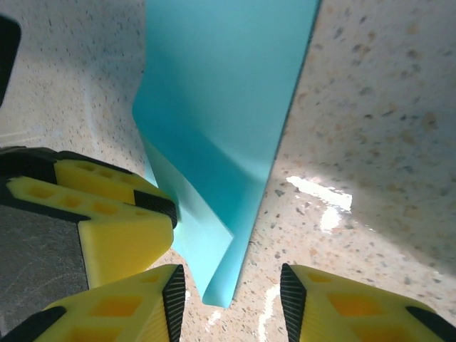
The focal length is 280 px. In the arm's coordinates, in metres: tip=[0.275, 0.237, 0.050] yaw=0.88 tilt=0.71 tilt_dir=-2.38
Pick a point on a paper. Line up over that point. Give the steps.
Paper: at (224, 60)
Where the gripper would land: (296, 223)
Gap right in the picture ≈ -0.040 m
Gap up in the picture ≈ 0.068 m
Picture right, in the arm's axes = (cos(yaw), sin(yaw)) = (cos(0.88), sin(0.88)) = (0.637, 0.771)
Picture up, in the arm's axes = (-sin(yaw), cos(yaw)) = (-0.771, 0.637)
Move = gap right · picture right + gap up · picture up = -0.040 · (0.637, 0.771) + 0.068 · (-0.771, 0.637) = (-0.078, 0.012) m
Target = tip + move = (0.275, 0.237) + (-0.078, 0.012) = (0.197, 0.249) m
Distance to move = √((-0.078)² + 0.012²) = 0.079 m
Lined up already (within 0.02 m)? 0.079 ≥ 0.02, so no
